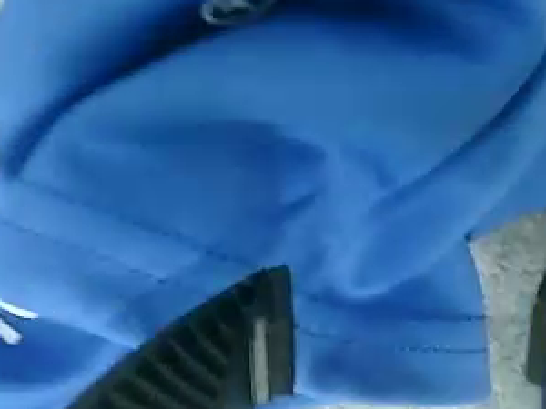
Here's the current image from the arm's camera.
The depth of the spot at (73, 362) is 210 millimetres.
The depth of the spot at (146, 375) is 107 millimetres.
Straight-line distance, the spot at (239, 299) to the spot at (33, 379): 106 millimetres.
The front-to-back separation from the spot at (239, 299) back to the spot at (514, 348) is 104 millimetres.
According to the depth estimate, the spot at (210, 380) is 109 millimetres from the camera.
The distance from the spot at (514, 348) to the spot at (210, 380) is 143 millimetres.
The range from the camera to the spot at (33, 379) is 212 millimetres.
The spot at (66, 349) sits 210 millimetres from the camera.
